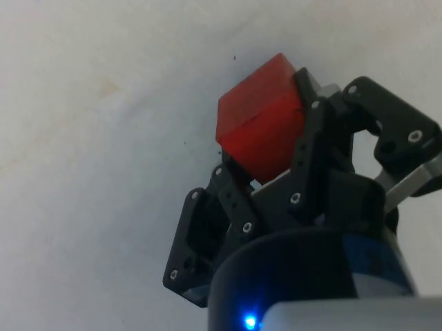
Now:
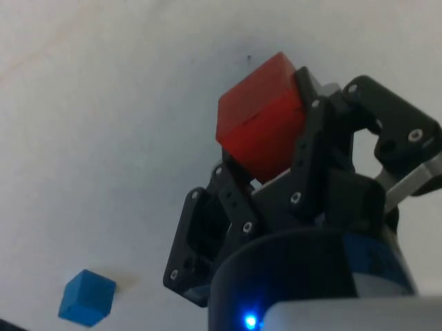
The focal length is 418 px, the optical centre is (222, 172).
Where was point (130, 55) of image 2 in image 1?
[105, 156]
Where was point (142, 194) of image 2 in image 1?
[128, 275]
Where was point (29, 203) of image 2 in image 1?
[18, 287]
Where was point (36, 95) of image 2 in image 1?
[18, 194]
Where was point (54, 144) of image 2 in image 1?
[39, 235]
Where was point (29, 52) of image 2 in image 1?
[9, 158]
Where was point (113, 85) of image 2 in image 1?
[91, 182]
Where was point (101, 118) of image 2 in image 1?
[82, 211]
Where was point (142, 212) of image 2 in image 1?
[129, 291]
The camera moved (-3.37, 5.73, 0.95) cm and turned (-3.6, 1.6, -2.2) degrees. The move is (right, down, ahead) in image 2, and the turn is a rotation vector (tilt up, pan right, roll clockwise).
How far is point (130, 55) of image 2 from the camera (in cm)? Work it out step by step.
Same point in image 1: (105, 156)
Lens distortion: small
Without the rotation = (105, 156) rotated by (3.6, -1.6, 2.2) degrees = (93, 125)
Shift in y = 125 - 55 = 70 px
Pixels from centre = 125 - 172 = -47 px
Depth = (focal length × move down - pixels from centre × move ahead) / shift = (418 × 5.73 - (-47) × 0.95) / 70 = (2395.14 - (-44.65)) / 70 = 2439.79 / 70 = 34.9 cm
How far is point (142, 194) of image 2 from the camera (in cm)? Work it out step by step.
Same point in image 1: (128, 275)
Lens distortion: small
Without the rotation = (128, 275) rotated by (3.6, -1.6, 2.2) degrees = (114, 244)
Shift in y = 244 - 194 = 50 px
Pixels from centre = 244 - 172 = 72 px
Depth = (focal length × move down - pixels from centre × move ahead) / shift = (418 × 5.73 - 72 × 0.95) / 50 = (2395.14 - 68.4) / 50 = 2326.74 / 50 = 46.5 cm
